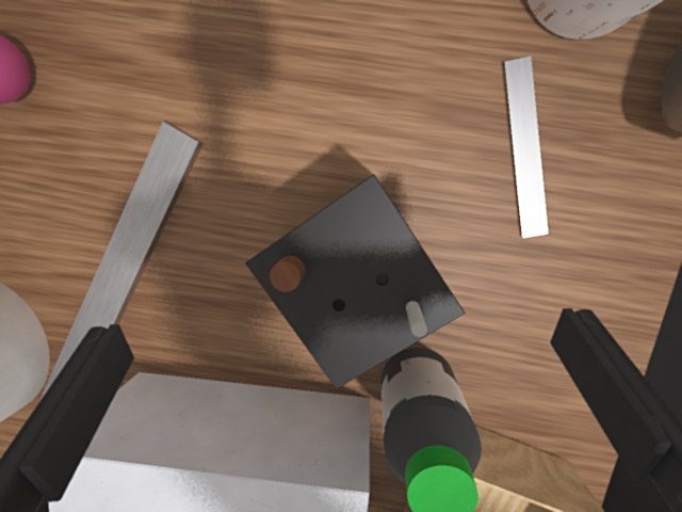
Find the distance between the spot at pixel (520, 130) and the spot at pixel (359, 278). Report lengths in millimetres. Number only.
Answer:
136
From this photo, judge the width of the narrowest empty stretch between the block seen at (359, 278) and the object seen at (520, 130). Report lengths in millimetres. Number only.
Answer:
54
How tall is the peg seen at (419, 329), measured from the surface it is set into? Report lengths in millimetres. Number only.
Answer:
26
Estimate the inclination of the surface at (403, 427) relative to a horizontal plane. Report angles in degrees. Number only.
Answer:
60
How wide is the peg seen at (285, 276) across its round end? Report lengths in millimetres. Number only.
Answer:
13
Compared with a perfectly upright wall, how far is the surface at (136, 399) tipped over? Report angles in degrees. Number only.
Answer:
0
